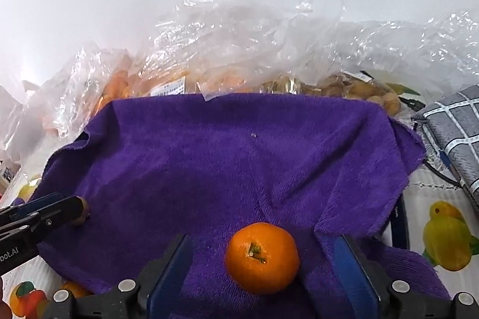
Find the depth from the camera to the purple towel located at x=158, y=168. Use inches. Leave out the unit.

8.7

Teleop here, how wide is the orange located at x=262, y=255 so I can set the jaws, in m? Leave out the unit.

0.040

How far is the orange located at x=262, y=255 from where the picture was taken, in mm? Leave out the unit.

120

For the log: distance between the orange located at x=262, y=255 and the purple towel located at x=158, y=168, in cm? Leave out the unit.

14.9

